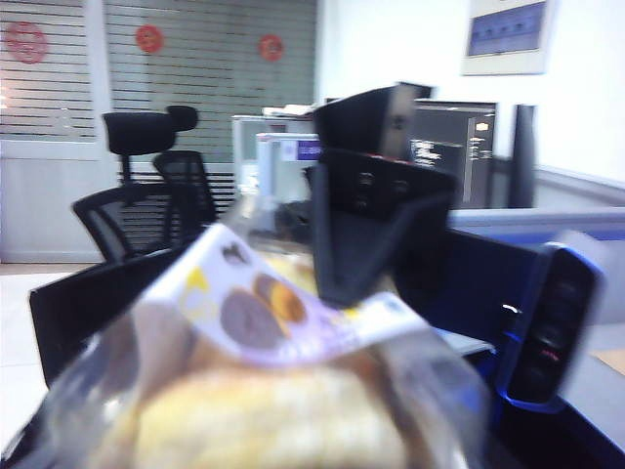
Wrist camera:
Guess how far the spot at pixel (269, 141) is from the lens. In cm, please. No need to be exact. roughly 151 cm
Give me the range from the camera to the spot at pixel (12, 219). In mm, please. roughly 2544 mm
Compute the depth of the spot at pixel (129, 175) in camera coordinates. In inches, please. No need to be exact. roughly 59 in
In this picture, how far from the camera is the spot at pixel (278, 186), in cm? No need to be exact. roughly 155 cm
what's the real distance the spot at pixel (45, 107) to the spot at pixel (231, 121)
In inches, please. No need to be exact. roughly 40 in
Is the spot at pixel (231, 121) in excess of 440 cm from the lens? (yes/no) no
